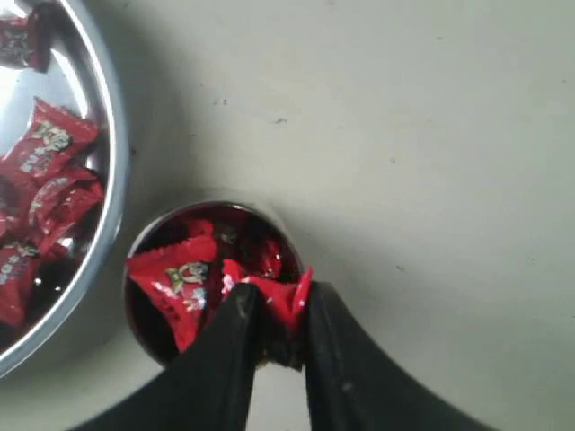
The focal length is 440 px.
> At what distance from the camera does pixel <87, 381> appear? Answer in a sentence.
I'd say 227mm.
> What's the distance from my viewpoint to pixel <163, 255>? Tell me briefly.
About 161mm from the camera.
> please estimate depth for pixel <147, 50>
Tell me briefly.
Maybe 229mm.
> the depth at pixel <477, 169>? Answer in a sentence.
I'd estimate 259mm.
